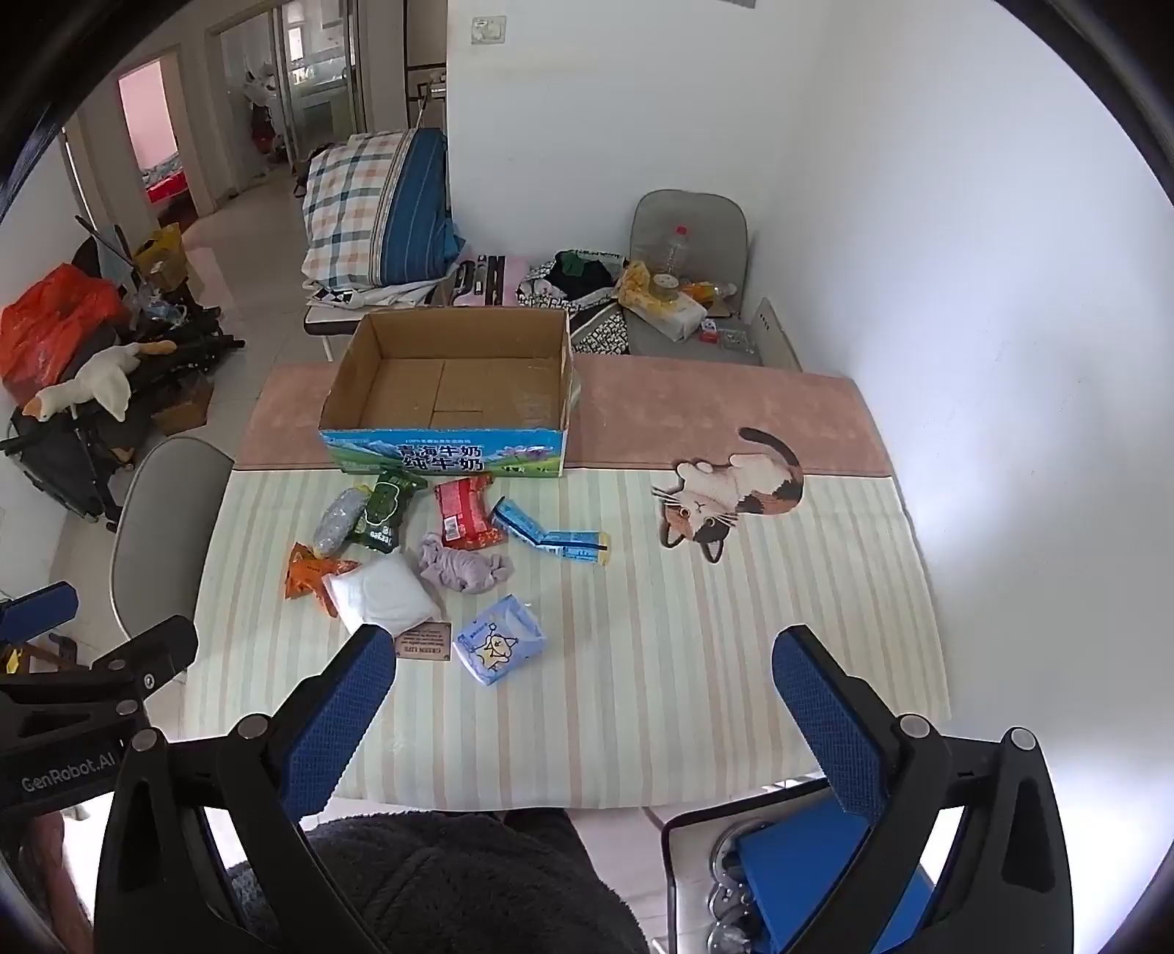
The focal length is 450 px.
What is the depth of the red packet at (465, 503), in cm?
60.4
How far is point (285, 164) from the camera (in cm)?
282.6
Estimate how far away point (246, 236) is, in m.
2.235
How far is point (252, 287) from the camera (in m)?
1.918
